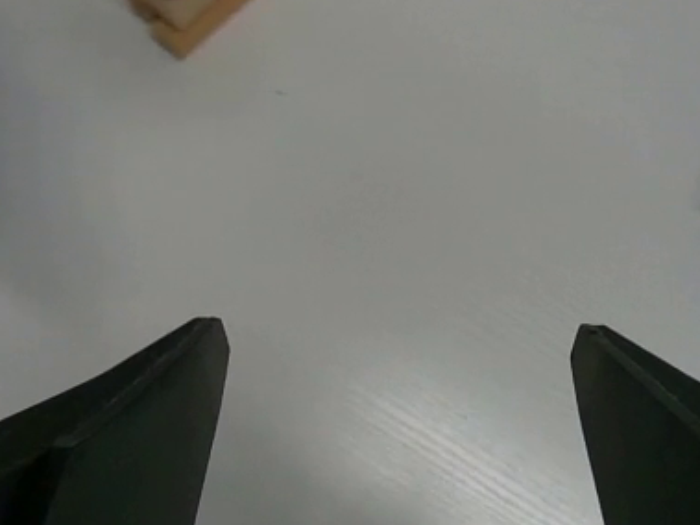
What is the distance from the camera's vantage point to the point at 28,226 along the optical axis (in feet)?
1.389

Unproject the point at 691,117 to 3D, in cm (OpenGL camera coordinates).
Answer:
(21.1, 9.0, -43.1)

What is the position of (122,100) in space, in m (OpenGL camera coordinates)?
(-0.136, 0.098, -0.446)

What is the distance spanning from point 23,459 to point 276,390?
0.310m

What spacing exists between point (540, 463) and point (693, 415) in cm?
29.8

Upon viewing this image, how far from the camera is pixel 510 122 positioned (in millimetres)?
433

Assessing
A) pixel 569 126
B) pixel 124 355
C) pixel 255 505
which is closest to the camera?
pixel 255 505

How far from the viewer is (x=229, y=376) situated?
39.4 cm

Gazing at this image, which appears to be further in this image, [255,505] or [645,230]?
[645,230]

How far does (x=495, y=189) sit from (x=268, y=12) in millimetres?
184

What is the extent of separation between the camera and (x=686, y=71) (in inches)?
17.34

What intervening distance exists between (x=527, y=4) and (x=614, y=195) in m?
0.140

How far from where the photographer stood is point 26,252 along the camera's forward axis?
419 millimetres

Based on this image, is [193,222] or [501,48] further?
[501,48]

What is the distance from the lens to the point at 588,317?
1.299 feet

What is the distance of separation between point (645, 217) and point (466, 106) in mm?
125

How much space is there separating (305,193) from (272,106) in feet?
0.199

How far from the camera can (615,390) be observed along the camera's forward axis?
0.386 ft

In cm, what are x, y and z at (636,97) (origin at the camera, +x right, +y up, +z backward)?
(17.8, 10.3, -43.6)

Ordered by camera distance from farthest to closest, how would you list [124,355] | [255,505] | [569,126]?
[569,126] > [124,355] > [255,505]

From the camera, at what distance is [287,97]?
17.44 inches

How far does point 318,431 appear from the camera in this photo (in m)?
0.383

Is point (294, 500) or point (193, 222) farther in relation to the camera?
point (193, 222)
